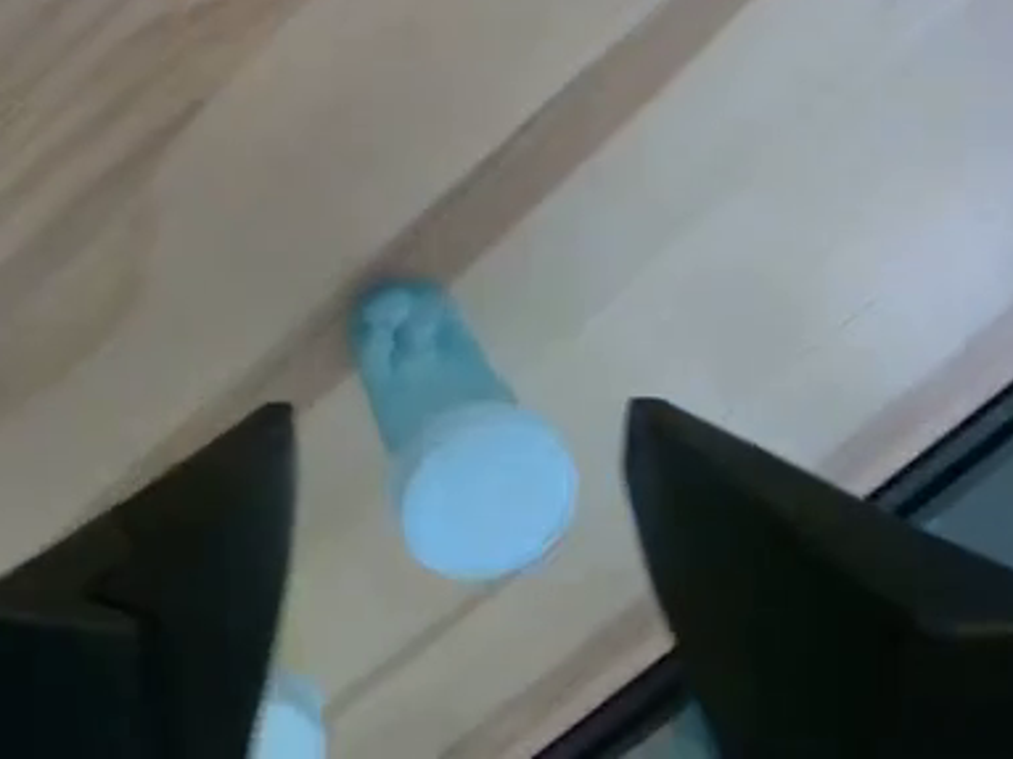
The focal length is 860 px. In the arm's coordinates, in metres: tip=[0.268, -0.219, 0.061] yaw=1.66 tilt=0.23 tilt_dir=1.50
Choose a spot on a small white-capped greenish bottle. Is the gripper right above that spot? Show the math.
Small white-capped greenish bottle: pixel (440, 429)
Spot straight below the gripper: (351, 257)
Offset right in the picture ≈ 0.001 m
Offset up in the picture ≈ -0.005 m
Picture right, in the arm's axes = (cos(yaw), sin(yaw)) = (cos(1.66), sin(1.66)) = (-0.089, 0.996)
Picture up, in the arm's axes = (-sin(yaw), cos(yaw)) = (-0.996, -0.089)
Move = offset right × picture right + offset up × picture up = 0.001 × (-0.089, 0.996) + (-0.005) × (-0.996, -0.089) = (0.005, 0.001) m
New position = tip + move = (0.268, -0.219) + (0.005, 0.001) = (0.273, -0.218) m
Distance to move = √(0.005² + 0.001²) = 0.005 m
Lined up (within 0.02 m)? 0.005 < 0.02, so yes
